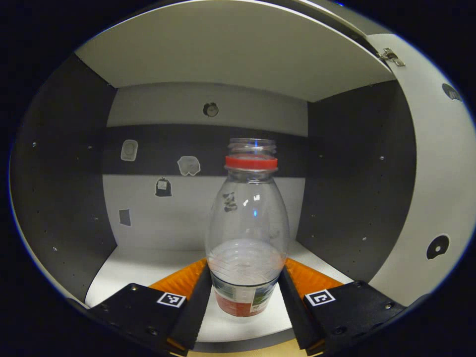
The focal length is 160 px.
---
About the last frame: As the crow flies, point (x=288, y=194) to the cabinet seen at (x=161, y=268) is 34.6 centimeters.
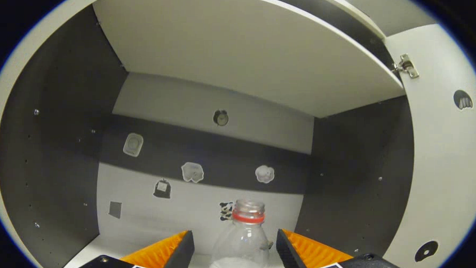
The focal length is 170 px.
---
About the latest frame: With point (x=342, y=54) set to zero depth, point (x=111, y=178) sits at 7.8 centimeters.
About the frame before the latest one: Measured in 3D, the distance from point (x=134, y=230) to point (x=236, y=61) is 44.4 centimeters.
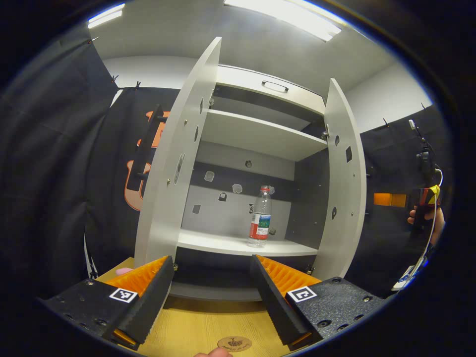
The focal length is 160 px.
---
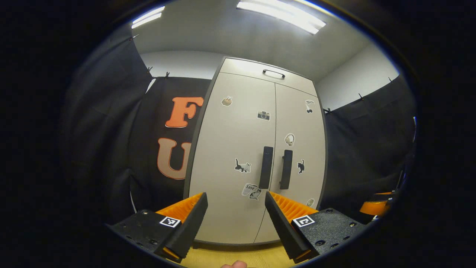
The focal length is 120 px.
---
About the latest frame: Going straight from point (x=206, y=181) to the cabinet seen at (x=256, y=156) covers 18.0 centimeters.
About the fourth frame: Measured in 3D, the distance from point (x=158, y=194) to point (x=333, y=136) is 184.4 centimeters.
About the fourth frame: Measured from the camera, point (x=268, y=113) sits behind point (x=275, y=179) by 6.6 centimeters.
